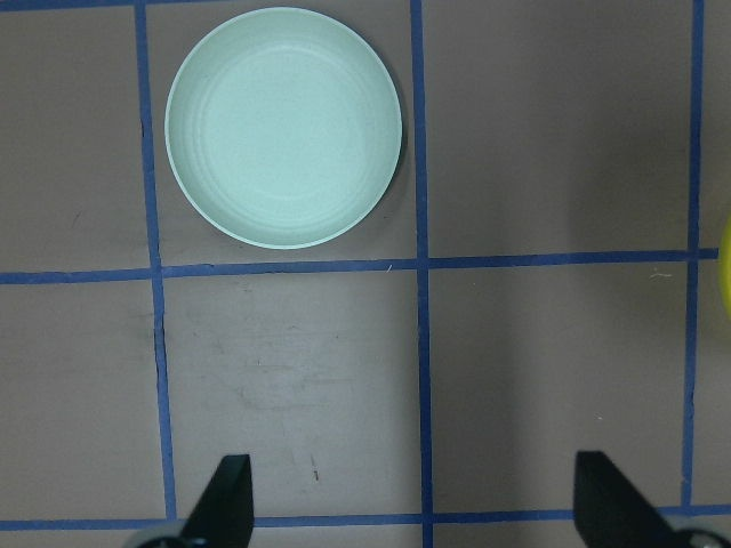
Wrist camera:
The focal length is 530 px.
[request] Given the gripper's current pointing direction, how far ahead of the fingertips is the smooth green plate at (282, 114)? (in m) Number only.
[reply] 0.324
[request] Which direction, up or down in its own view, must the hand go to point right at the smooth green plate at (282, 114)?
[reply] up
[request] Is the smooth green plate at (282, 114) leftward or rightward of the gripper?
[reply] left
